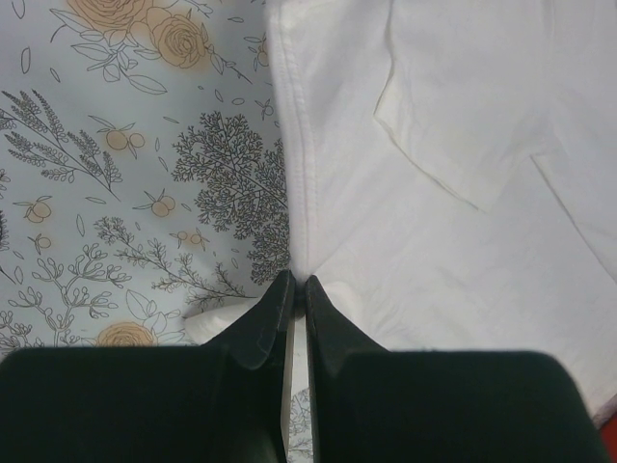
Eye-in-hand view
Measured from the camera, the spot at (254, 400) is 2 inches away.
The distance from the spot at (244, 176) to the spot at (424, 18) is 6 inches.
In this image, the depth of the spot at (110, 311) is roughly 10 inches.
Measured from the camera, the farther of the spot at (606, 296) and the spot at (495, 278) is the spot at (606, 296).
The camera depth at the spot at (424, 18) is 10 inches.
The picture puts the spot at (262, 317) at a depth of 4 inches.
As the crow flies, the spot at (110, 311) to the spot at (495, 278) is 13 inches.
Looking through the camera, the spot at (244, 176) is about 10 inches away.
